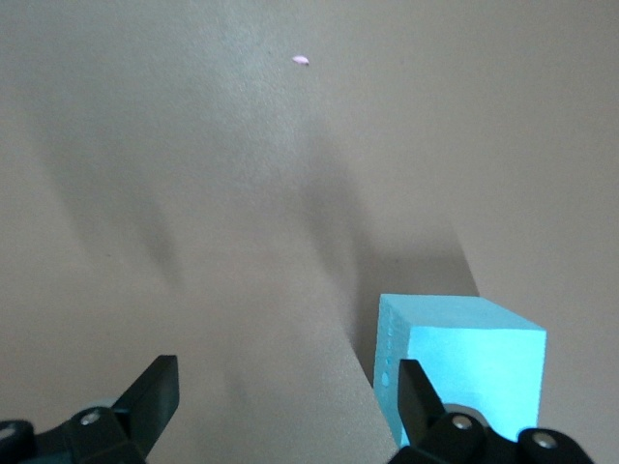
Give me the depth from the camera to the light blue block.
0.159 meters
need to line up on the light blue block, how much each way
0.082 meters right, 0.013 meters up
